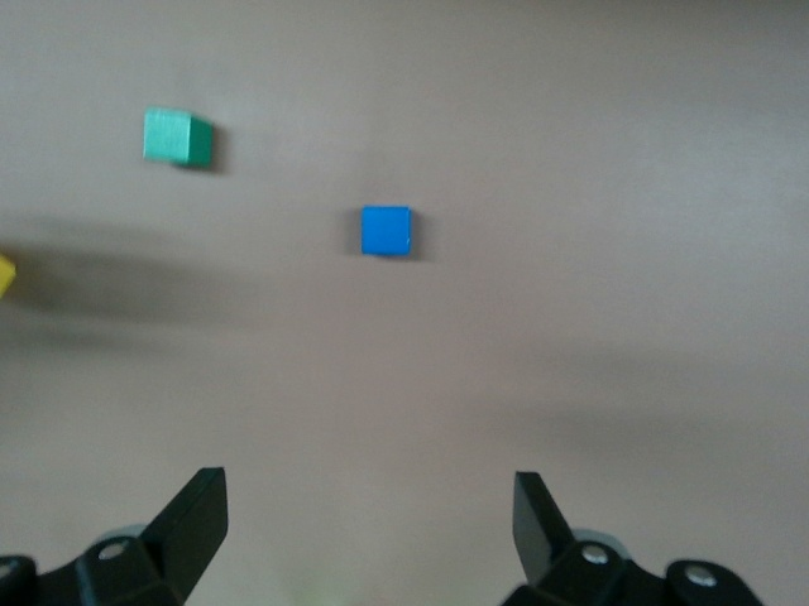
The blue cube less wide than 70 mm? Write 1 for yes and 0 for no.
1
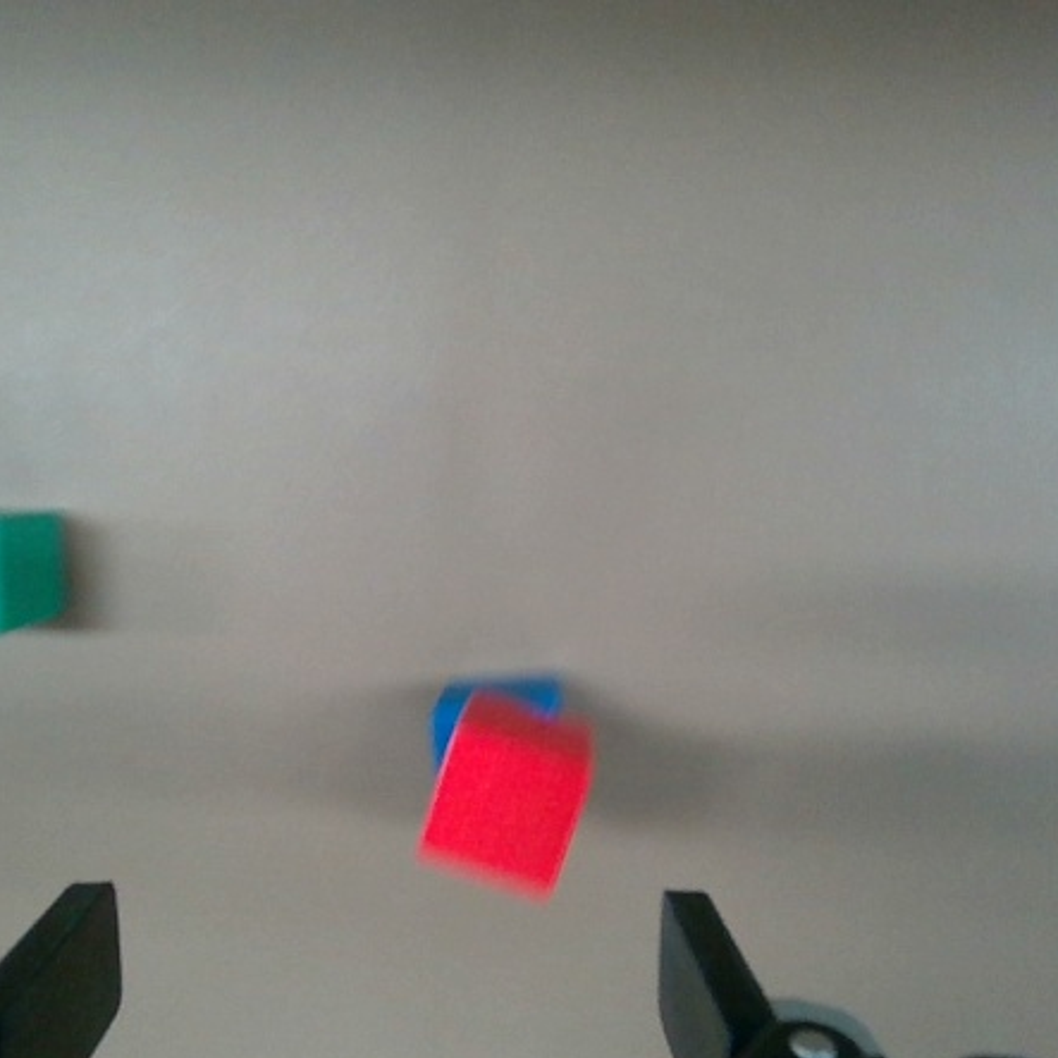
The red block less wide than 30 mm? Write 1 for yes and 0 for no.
0
